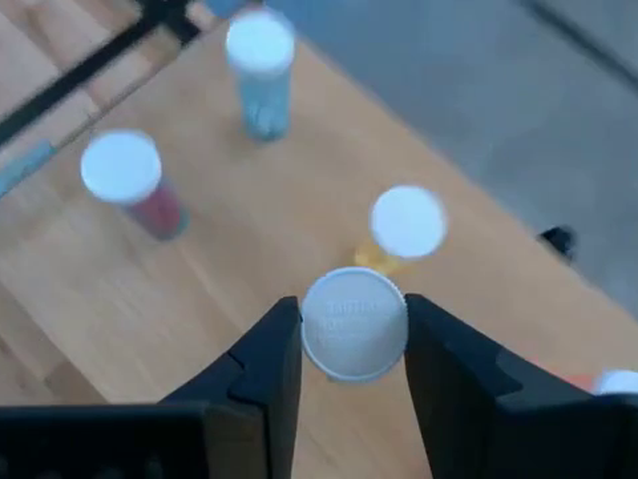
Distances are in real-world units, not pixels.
The distance of pixel [493, 139] from pixel [122, 125] is about 131.8 cm.
In this image, the depth of pixel [122, 125] is roughly 22.7 cm.
In this image, the depth of pixel [295, 124] is roughly 23.4 cm.
Pixel [597, 123] and pixel [265, 21] sit about 155.8 cm from each other.
